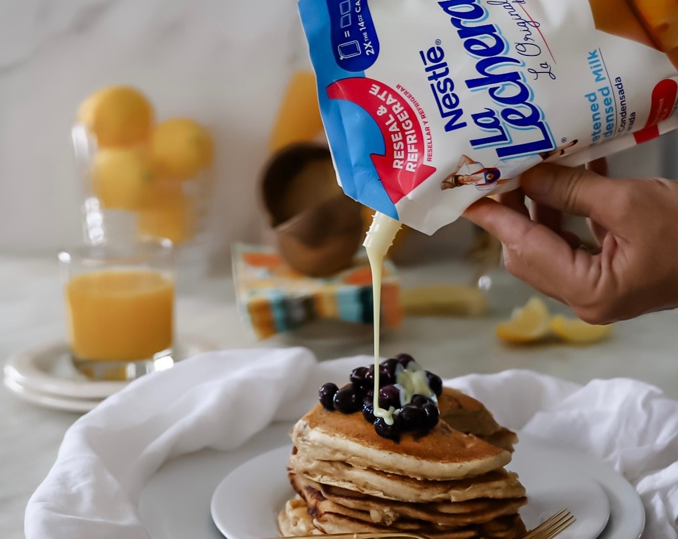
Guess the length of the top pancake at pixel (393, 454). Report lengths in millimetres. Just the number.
103

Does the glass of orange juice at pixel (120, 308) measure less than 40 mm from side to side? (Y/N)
N

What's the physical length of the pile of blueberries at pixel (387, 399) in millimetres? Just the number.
59

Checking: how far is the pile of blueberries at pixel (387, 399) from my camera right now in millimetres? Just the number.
664

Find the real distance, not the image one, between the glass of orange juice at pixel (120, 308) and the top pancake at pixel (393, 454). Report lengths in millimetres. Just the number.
319

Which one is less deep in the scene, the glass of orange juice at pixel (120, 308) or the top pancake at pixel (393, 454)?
top pancake

